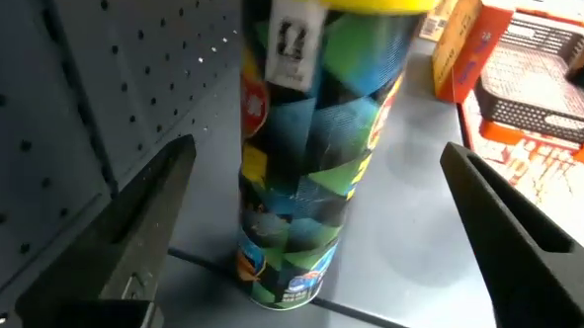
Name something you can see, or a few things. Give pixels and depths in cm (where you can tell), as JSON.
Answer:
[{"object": "can", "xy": [311, 155], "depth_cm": 14.0}, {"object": "basket", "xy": [549, 95]}]

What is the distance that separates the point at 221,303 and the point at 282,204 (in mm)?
107

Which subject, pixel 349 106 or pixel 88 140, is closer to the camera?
pixel 349 106

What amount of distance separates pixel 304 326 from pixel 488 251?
0.159 m

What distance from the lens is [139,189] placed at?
9.5 centimetres

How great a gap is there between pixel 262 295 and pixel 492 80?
2.297 ft

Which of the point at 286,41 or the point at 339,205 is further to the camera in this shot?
the point at 339,205

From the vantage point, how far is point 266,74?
0.398ft

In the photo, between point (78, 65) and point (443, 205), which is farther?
point (443, 205)

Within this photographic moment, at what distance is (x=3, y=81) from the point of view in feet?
0.445

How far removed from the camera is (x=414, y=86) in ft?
1.699

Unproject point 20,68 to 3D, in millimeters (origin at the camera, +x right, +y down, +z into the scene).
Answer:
(-116, -41, 141)

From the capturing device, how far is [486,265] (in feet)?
0.318

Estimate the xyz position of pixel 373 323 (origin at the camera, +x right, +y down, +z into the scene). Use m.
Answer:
(0.056, 0.112, 0.231)

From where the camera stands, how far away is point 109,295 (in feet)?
0.223

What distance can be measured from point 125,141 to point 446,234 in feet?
0.905

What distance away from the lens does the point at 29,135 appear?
0.154m

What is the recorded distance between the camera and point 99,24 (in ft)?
0.556
